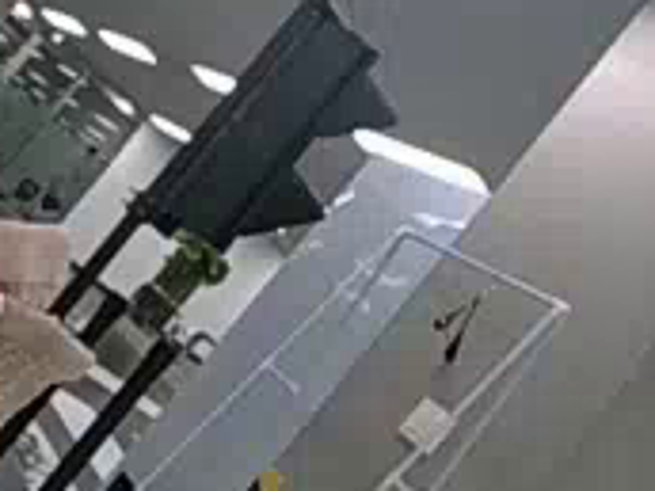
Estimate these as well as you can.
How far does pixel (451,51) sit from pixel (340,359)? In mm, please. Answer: approximately 2160 mm
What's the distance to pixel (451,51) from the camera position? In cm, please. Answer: approximately 421.9 cm
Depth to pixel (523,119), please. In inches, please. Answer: approximately 172.7 in
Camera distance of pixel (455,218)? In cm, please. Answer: approximately 271.5 cm
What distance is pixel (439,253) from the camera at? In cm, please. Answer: approximately 243.0 cm
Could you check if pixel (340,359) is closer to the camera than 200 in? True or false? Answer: true
